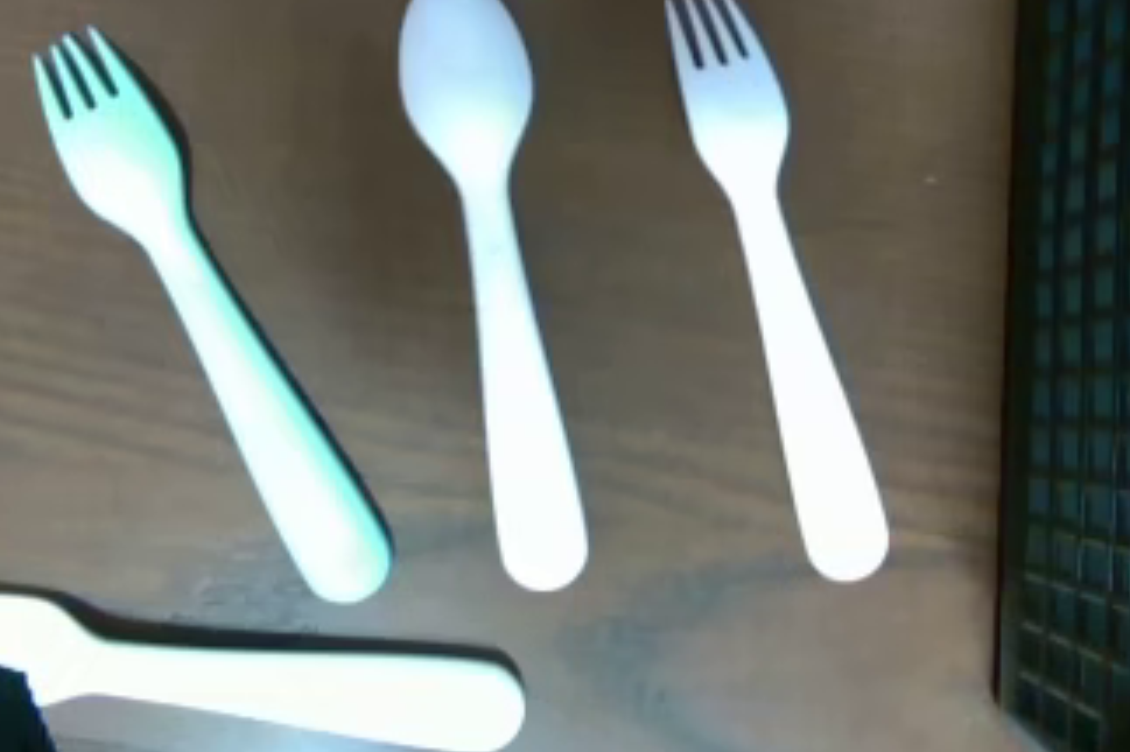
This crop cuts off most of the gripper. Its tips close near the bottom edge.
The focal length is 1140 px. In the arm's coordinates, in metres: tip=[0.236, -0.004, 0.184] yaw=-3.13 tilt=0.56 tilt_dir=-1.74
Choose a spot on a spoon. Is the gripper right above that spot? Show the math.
Spoon: pixel (463, 61)
Where the gripper would land: (471, 533)
Offset right in the picture ≈ -0.004 m
Offset up in the picture ≈ 0.119 m
Picture right, in the arm's axes = (cos(yaw), sin(yaw)) = (cos(-3.13), sin(-3.13)) = (-1.000, -0.012)
Picture up, in the arm's axes = (-sin(yaw), cos(yaw)) = (0.012, -1.000)
Move = offset right · picture right + offset up · picture up = -0.004 · (-1.000, -0.012) + 0.119 · (0.012, -1.000) = (0.005, -0.119) m
New position = tip + move = (0.236, -0.004) + (0.005, -0.119) = (0.241, -0.123) m
Length of the move = √(0.005² + (-0.119)²) = 0.119 m
Lined up (within 0.02 m)? 0.119 ≥ 0.02, so no
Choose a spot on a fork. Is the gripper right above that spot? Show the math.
Fork: pixel (729, 82)
Where the gripper would land: (471, 533)
Offset right in the picture ≈ 0.065 m
Offset up in the picture ≈ 0.116 m
Picture right, in the arm's axes = (cos(yaw), sin(yaw)) = (cos(-3.13), sin(-3.13)) = (-1.000, -0.012)
Picture up, in the arm's axes = (-sin(yaw), cos(yaw)) = (0.012, -1.000)
Move = offset right · picture right + offset up · picture up = 0.065 · (-1.000, -0.012) + 0.116 · (0.012, -1.000) = (-0.064, -0.117) m
New position = tip + move = (0.236, -0.004) + (-0.064, -0.117) = (0.172, -0.121) m
Length of the move = √((-0.064)² + (-0.117)²) = 0.133 m
Lined up (within 0.02 m)? 0.133 ≥ 0.02, so no
